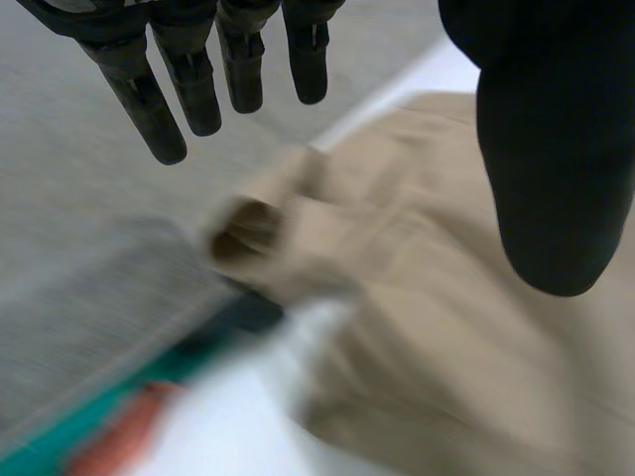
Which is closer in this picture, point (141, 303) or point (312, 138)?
point (141, 303)

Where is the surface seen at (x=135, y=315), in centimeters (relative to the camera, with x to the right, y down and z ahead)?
(-15.5, 6.3, 32.9)

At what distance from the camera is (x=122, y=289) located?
33.9cm

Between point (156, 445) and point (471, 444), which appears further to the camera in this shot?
point (156, 445)

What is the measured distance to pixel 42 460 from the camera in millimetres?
292

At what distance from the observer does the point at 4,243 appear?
0.60 m

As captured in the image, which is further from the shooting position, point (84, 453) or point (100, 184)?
point (100, 184)

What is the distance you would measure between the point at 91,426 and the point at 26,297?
0.13 metres

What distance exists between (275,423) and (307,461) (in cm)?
4.4

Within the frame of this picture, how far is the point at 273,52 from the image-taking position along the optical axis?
71.2 centimetres

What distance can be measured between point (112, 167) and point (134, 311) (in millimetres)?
406

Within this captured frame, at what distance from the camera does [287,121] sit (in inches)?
29.78

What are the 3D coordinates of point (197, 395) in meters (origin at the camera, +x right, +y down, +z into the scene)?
(-0.111, 0.142, 0.358)

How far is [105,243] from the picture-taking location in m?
0.36

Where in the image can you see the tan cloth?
[417, 297]

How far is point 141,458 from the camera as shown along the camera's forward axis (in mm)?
334

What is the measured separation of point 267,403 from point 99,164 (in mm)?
521

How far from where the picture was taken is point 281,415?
0.29m
